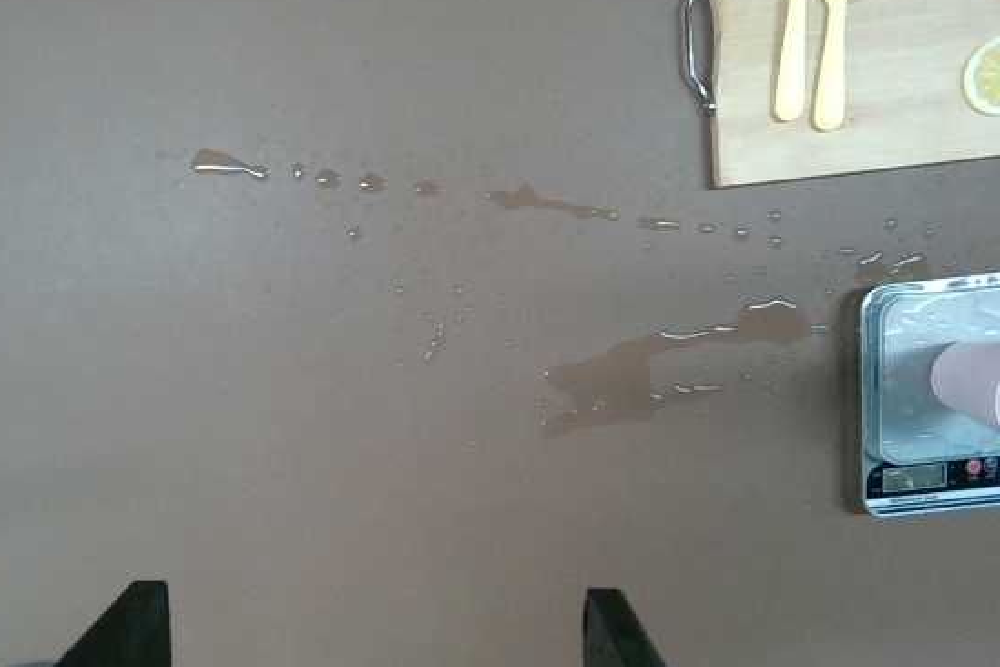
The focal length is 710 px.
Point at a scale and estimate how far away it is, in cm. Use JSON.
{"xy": [929, 456], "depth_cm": 58.5}
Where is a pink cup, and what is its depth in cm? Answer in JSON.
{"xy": [966, 374], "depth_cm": 52.9}
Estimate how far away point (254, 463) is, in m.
0.634
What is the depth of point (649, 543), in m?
0.642
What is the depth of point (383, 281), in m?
0.604
